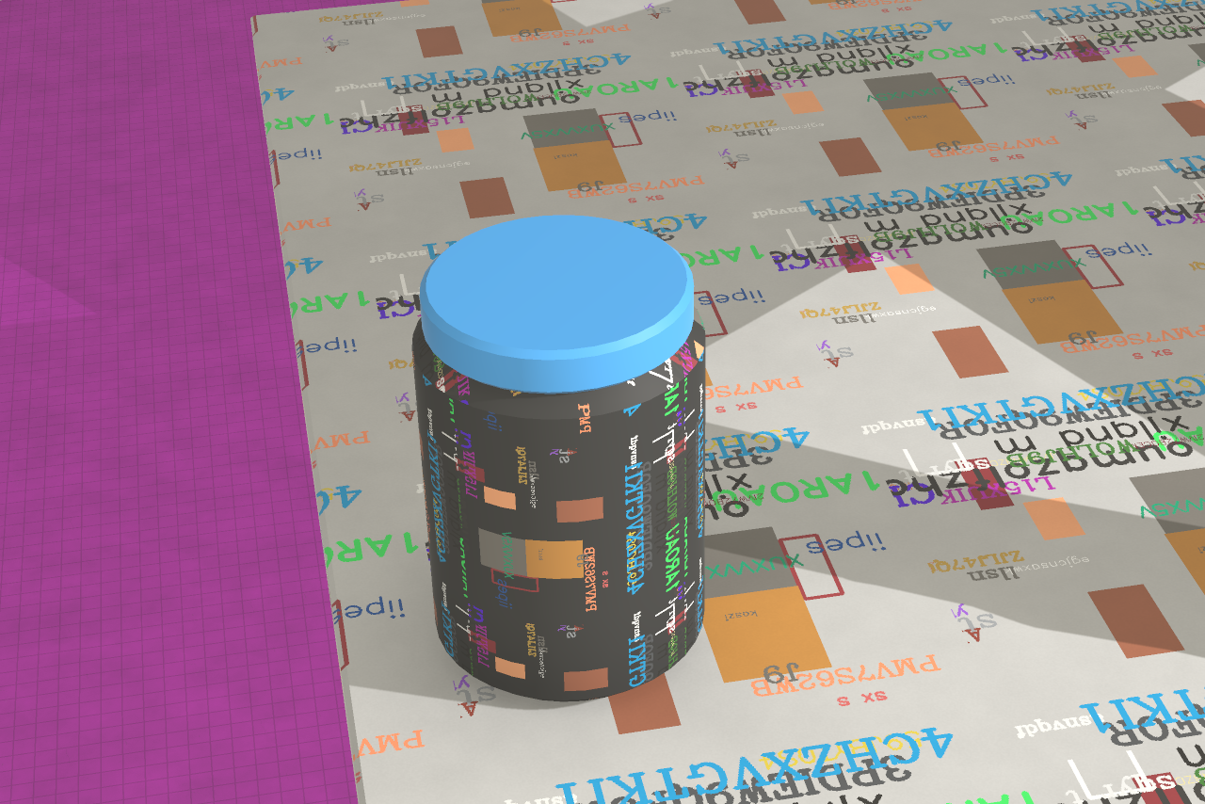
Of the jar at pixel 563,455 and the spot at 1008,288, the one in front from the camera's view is the jar at pixel 563,455.
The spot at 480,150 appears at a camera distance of 100 cm.
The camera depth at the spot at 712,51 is 108 cm.
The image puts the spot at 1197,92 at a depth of 103 cm.
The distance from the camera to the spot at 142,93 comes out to 312 cm.
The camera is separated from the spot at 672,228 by 94 cm.
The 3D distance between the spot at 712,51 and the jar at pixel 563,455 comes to 50 cm.
